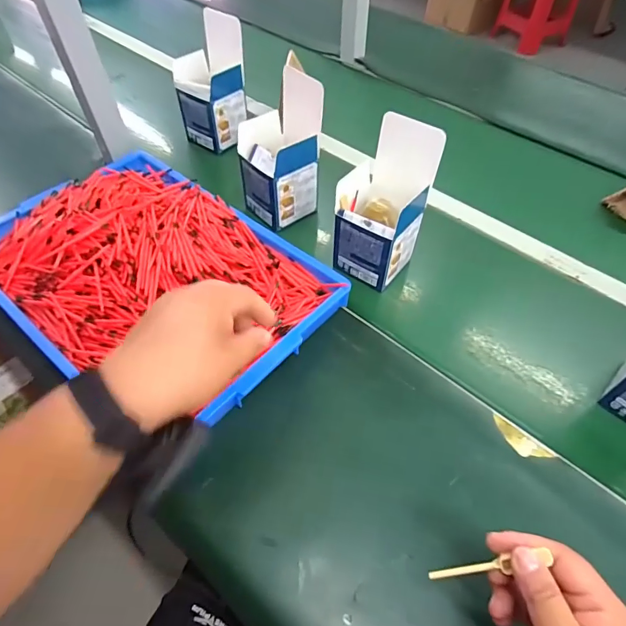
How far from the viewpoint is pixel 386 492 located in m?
0.396

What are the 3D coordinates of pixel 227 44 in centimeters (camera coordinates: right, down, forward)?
(-13.8, -43.7, 69.7)

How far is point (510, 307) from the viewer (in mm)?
1135

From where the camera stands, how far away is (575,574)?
264mm

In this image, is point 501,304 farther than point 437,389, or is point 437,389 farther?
point 501,304

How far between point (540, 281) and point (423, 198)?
71.2 centimetres

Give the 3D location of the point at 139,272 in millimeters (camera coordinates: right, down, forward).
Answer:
(-200, -46, 485)

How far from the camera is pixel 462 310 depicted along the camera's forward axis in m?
1.240

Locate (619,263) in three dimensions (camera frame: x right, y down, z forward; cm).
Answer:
(49.7, -8.0, 65.9)

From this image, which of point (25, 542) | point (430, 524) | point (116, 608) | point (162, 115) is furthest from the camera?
point (162, 115)

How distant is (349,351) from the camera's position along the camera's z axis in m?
0.489

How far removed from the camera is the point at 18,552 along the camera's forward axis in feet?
0.832

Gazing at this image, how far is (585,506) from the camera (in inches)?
14.63

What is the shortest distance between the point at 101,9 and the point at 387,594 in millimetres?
1714

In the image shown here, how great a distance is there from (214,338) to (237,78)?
58.3 cm

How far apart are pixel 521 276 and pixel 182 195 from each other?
0.900 meters

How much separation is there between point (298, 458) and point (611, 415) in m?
0.344

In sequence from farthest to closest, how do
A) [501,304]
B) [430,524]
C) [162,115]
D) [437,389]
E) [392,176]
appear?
[162,115] > [501,304] > [392,176] > [437,389] > [430,524]

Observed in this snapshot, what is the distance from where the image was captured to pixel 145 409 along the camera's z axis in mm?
265

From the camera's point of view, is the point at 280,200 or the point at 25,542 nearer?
the point at 25,542

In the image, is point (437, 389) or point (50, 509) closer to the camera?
point (50, 509)

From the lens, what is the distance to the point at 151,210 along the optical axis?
0.541m
